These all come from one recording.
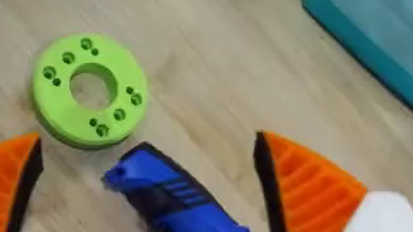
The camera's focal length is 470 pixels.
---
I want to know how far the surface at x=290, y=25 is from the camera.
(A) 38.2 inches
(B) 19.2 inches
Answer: B
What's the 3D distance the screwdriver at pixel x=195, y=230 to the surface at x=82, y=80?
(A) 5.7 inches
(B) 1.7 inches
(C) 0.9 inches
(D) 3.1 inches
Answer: A
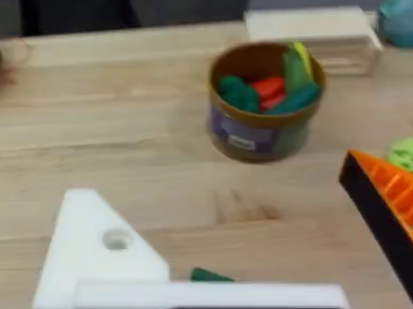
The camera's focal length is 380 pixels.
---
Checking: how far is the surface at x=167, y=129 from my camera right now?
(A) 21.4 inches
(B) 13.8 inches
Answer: A
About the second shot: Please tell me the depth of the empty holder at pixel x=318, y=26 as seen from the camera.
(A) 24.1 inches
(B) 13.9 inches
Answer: A
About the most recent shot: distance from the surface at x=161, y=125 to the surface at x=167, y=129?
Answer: 0.5 inches
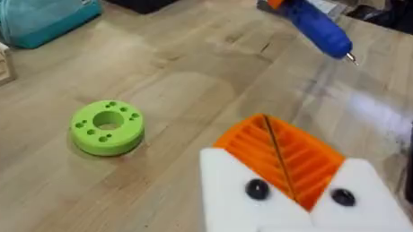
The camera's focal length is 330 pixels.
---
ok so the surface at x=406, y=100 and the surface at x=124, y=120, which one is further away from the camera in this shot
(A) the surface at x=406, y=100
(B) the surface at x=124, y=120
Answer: A
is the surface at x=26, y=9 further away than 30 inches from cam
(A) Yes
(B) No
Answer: B
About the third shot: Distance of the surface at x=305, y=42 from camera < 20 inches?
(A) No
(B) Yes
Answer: A
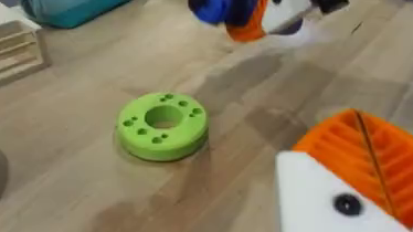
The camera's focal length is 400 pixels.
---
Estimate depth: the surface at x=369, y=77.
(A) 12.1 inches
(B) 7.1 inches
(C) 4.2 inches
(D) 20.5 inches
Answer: D
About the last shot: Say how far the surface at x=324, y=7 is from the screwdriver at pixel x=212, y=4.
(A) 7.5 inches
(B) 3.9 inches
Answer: B
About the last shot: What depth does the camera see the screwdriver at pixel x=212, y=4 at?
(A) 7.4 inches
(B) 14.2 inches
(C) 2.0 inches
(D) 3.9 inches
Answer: B
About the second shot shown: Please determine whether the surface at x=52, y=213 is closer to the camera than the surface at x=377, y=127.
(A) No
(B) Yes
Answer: B
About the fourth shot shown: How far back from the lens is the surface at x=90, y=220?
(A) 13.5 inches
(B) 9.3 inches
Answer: A
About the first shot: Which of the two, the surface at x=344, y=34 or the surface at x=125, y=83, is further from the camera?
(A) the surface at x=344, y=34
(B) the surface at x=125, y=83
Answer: A
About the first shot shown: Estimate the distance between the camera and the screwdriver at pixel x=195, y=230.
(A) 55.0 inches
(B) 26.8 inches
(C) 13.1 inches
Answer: C
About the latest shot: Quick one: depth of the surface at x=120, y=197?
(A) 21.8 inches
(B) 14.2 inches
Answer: B
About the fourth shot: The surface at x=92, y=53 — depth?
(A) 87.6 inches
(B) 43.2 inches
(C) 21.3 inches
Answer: C
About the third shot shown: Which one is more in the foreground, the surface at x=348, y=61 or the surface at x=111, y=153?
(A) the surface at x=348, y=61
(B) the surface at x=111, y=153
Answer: B
